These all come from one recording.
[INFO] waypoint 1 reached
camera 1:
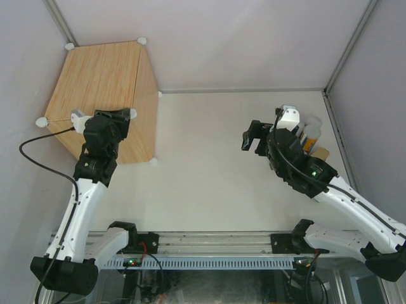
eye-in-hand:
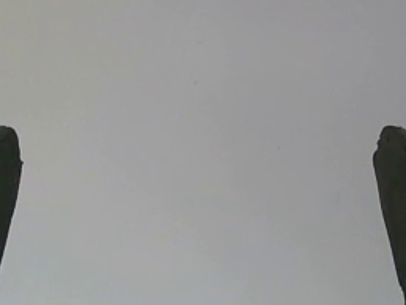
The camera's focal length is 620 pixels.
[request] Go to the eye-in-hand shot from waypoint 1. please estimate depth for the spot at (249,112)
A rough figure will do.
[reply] approx. 46 centimeters
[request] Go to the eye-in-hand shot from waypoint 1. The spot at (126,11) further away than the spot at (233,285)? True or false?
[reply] true
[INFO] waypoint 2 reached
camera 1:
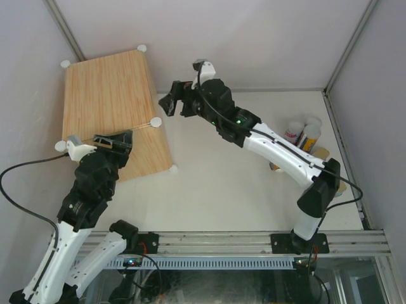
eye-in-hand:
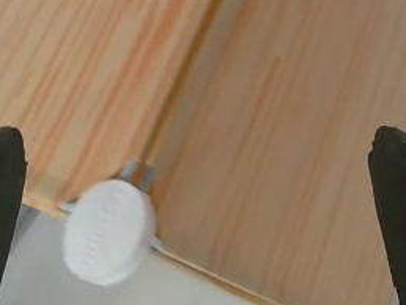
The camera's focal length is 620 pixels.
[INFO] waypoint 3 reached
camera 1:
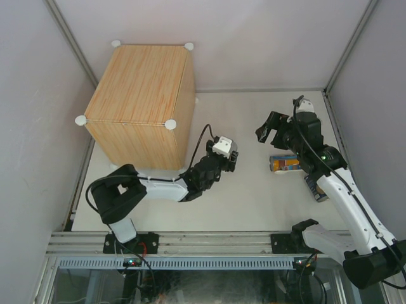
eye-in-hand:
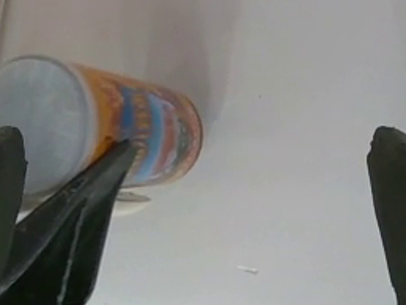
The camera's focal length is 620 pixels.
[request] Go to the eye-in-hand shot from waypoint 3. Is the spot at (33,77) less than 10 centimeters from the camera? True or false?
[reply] false
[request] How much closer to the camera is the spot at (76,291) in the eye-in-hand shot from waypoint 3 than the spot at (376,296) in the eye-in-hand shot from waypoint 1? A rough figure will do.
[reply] 12 centimeters
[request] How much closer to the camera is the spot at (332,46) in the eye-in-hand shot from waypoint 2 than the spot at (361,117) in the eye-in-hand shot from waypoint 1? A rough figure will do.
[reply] 11 centimeters
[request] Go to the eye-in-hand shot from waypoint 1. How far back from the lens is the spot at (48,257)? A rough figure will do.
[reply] approx. 48 centimeters
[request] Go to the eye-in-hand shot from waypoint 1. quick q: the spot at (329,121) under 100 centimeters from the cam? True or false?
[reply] true
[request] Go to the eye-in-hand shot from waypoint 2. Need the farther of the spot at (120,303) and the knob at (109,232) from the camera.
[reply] the spot at (120,303)
